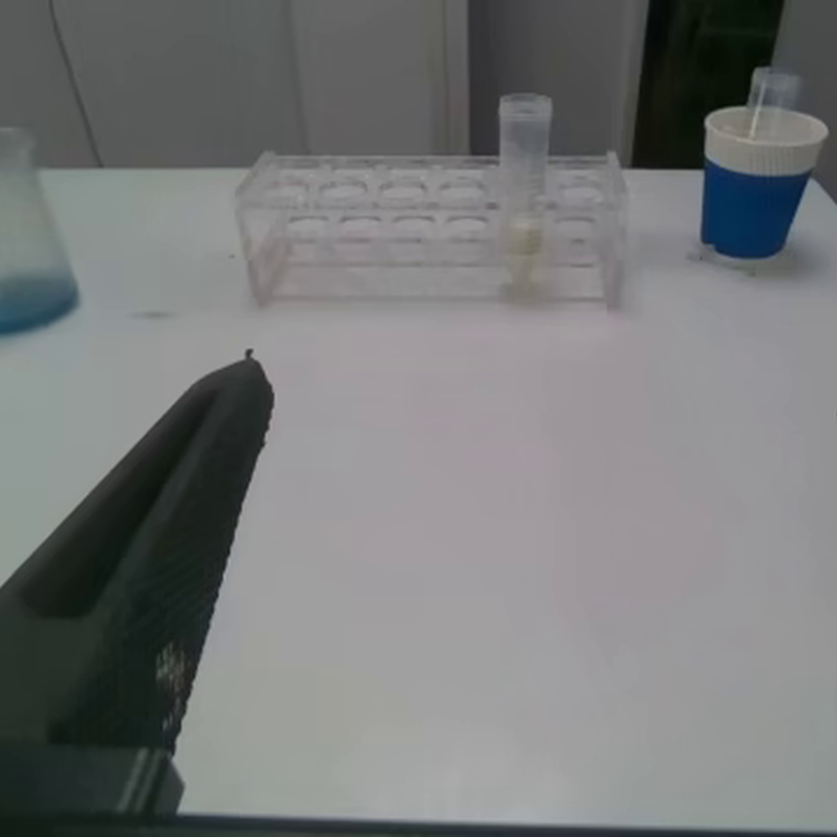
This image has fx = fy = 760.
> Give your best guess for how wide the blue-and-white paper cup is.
around 2.4 inches
